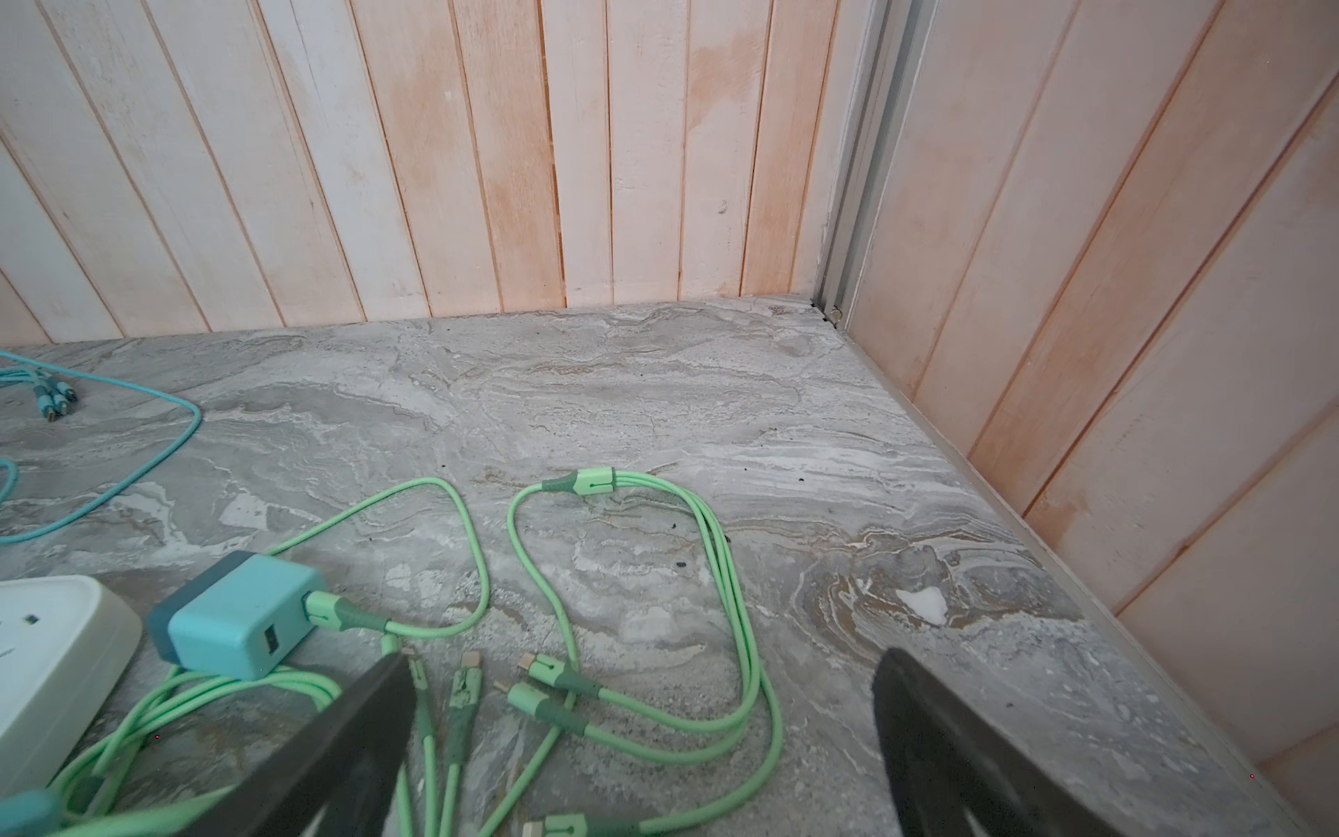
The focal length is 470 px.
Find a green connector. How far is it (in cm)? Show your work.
Location: (332, 612)
Opposite edges: (303, 603), (385, 627)
Size in pixels = √((385 - 303)² + (627 - 603)²) = 85 px
True size ≈ 3.7 cm
Distance from the camera = focal length × true size / size in pixels = 470 × 3.7 / 85 = 20.5 cm
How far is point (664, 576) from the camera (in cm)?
23.1
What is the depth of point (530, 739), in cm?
17.9
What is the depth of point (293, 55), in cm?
36.2
